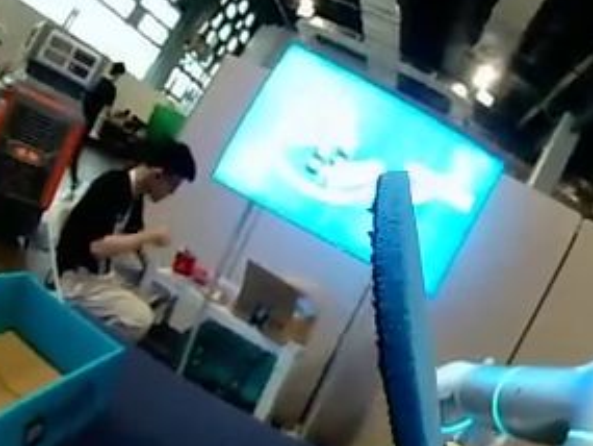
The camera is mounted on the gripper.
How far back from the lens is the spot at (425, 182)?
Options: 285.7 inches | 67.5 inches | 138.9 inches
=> 67.5 inches
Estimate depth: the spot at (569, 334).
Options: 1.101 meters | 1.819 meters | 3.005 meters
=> 1.819 meters
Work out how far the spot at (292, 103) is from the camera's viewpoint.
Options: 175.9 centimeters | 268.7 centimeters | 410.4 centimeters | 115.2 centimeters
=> 175.9 centimeters
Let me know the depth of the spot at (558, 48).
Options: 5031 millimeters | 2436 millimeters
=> 5031 millimeters
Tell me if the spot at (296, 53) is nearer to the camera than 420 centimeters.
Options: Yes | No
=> Yes
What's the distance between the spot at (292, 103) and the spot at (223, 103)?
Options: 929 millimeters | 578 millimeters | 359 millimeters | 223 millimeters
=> 929 millimeters
